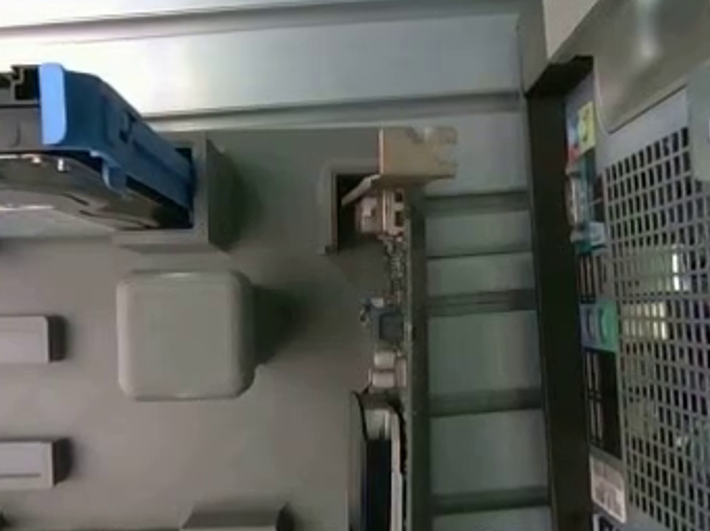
Question: Range to the gpu located at (392, 411)? Answer in a sentence.
Answer: The depth is 0.247 m.

Question: How far are the gpu located at (392, 411) and point (232, 459) from each other? Tell me briefly.
Answer: 0.098 m

Question: Can you tell me whether point (440, 365) or point (615, 117) is closer to the camera? Answer in a sentence.
Answer: That would be point (615, 117).

Question: Camera-wise, point (51, 465) or point (398, 425), which is closer? Answer in a sentence.
Answer: Point (398, 425) is closer.

Question: I'd like the distance from the camera to point (332, 436). Answer in a sentence.
Answer: I'd estimate 0.319 m.

